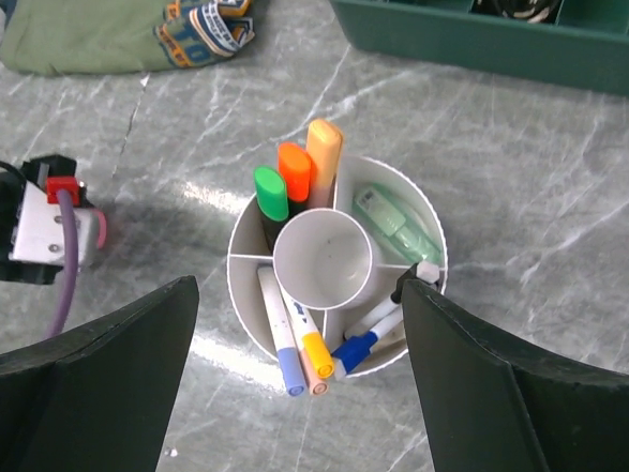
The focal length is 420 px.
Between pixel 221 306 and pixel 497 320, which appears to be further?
pixel 221 306

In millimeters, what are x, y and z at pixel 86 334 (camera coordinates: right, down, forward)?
(-50, 21, 91)

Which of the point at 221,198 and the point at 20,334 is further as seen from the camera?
the point at 20,334

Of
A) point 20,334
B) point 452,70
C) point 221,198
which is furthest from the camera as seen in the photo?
point 20,334

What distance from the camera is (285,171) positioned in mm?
269

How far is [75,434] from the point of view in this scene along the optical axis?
0.074m

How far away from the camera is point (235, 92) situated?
429 mm

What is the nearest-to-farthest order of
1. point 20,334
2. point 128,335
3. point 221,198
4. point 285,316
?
point 128,335, point 285,316, point 221,198, point 20,334

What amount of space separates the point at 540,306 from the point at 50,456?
340 millimetres

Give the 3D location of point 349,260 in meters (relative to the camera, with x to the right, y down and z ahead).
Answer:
(0.030, 0.021, 0.355)

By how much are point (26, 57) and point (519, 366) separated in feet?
2.009

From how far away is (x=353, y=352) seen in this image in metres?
0.267

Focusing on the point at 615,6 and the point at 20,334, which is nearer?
the point at 615,6

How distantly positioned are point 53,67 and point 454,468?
57.0 centimetres

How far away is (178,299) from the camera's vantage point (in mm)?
129

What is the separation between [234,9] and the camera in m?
0.395

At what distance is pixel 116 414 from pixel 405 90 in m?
0.362

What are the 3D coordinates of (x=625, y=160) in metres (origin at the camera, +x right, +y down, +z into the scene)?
(0.244, -0.060, 0.328)

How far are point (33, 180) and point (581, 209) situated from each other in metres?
0.425

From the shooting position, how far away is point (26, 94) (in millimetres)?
506

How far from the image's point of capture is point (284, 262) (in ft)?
0.898

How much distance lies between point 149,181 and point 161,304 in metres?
0.358

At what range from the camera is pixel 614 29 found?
341mm
